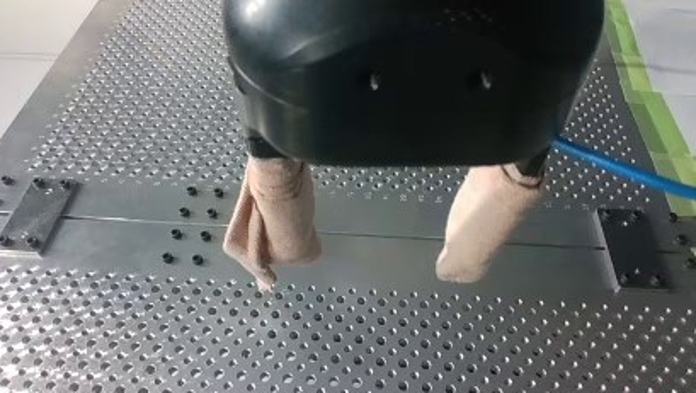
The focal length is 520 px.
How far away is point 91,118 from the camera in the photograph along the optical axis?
666 mm

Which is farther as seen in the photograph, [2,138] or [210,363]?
[2,138]

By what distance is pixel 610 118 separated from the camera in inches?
26.14

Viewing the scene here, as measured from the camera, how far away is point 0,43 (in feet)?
2.565

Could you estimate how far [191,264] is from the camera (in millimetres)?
522

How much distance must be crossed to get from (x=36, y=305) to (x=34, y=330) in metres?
0.028

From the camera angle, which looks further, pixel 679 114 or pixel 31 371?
pixel 679 114

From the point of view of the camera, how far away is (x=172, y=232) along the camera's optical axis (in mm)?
545

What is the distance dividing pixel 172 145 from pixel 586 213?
0.485m

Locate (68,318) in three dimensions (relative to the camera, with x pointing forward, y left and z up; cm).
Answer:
(48.2, 25.9, -11.4)

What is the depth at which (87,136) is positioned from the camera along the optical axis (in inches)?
25.32

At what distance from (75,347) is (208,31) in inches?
19.96

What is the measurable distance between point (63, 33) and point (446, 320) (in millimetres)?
710

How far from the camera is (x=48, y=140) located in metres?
0.640

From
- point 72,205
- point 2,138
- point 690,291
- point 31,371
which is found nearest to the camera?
point 31,371

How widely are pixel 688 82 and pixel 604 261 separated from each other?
14.14 inches

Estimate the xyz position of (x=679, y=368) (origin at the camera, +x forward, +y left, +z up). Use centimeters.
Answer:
(44.8, -29.3, -15.2)

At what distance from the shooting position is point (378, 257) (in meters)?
0.526

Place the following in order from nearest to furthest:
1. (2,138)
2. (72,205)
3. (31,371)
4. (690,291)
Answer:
(31,371) < (690,291) < (72,205) < (2,138)

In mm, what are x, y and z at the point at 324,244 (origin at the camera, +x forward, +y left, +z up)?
(537, 25, -50)

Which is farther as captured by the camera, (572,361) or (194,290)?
(194,290)

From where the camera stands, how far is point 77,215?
56.2cm

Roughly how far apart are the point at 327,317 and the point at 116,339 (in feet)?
0.629
